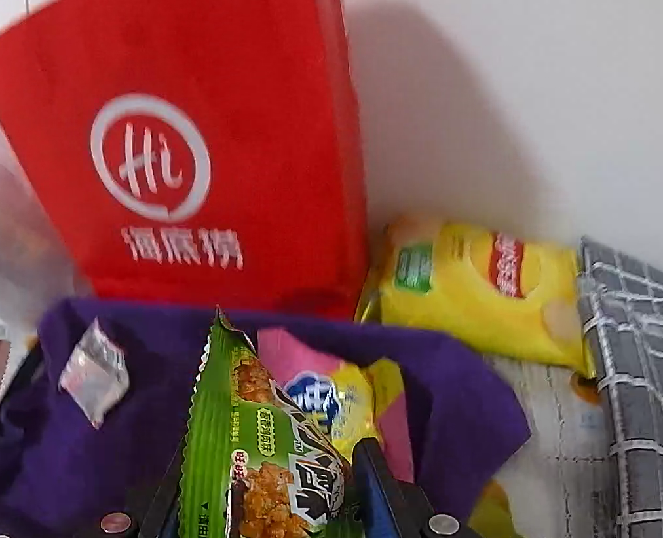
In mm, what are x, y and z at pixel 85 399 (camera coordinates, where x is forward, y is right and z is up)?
(246, -182, -91)

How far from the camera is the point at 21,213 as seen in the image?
276 mm

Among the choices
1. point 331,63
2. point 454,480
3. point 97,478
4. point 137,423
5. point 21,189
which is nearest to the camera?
point 331,63

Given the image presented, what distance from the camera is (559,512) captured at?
18.4cm

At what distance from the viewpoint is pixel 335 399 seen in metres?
0.187

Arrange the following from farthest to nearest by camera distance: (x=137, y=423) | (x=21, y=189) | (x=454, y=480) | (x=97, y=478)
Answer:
1. (x=21, y=189)
2. (x=137, y=423)
3. (x=97, y=478)
4. (x=454, y=480)

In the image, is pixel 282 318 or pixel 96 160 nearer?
pixel 96 160

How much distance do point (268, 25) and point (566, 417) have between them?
0.287 meters

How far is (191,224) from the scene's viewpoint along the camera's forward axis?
9.31 inches

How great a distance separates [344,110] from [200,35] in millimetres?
82

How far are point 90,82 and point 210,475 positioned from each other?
0.683 ft

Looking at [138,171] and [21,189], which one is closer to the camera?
[138,171]

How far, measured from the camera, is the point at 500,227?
1.112 feet

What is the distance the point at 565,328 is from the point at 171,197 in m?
0.277

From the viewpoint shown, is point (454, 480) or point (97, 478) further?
point (97, 478)

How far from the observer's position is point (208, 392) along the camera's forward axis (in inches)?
3.70

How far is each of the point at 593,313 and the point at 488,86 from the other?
17.8 cm

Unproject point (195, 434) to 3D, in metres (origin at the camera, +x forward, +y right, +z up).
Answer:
(0.085, -0.032, -0.038)

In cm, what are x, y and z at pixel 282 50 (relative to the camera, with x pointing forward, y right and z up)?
(15.6, -1.8, 9.6)

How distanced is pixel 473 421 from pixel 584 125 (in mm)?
248

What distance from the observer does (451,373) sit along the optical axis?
0.233 m

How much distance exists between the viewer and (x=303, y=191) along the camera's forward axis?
0.677 feet

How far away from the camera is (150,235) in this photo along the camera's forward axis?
25.0 cm
